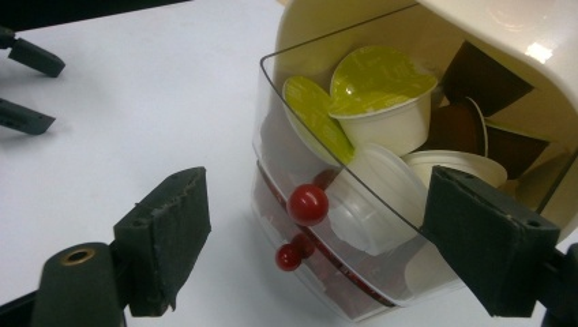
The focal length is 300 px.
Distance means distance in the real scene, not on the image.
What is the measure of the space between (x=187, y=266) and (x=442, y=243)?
0.073 meters

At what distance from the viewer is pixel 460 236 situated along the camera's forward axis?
3.17 inches

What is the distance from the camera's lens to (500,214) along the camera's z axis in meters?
0.068

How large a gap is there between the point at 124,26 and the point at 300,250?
1.232 ft

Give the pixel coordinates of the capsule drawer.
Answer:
(355,205)

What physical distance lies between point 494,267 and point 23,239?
288 mm

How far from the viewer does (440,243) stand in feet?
0.289

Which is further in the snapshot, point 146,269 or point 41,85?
point 41,85

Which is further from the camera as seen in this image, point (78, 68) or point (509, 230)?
point (78, 68)

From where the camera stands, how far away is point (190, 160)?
0.286 meters

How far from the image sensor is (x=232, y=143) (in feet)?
1.003

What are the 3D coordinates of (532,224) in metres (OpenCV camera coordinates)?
(0.054, 0.013, 0.065)

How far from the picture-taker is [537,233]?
63 mm

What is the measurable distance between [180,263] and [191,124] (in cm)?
25.6

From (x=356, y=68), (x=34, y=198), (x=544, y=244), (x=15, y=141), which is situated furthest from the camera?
(x=15, y=141)

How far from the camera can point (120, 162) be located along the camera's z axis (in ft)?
0.883

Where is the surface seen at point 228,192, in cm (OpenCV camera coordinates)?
(-5.4, 2.6, 27.1)

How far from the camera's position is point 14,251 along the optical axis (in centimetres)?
21.2
